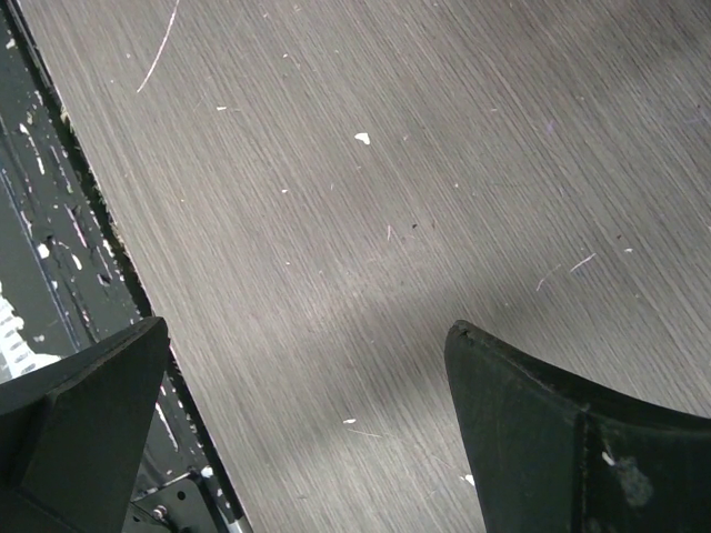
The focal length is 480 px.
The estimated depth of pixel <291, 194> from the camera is 32 cm.
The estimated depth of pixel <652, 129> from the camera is 29 cm.
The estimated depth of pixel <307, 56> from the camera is 33 cm.
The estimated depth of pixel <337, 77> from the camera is 32 cm.
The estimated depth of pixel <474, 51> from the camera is 31 cm.
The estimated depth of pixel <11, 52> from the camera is 37 cm.
